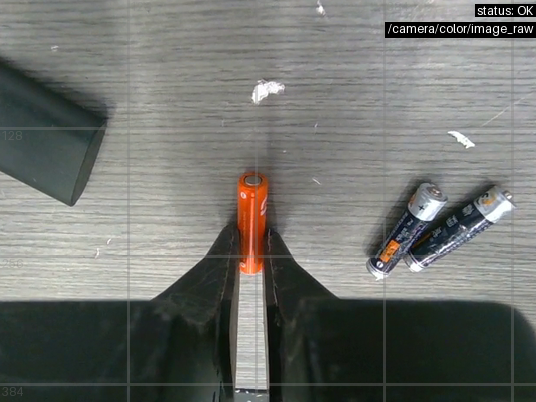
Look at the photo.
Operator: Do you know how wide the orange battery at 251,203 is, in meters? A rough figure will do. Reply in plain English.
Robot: A gripper closing on the orange battery at 251,203 needs an opening of about 0.01m.
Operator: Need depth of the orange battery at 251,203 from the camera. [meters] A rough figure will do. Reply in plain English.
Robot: The z-distance from the camera to the orange battery at 251,203 is 0.13m.
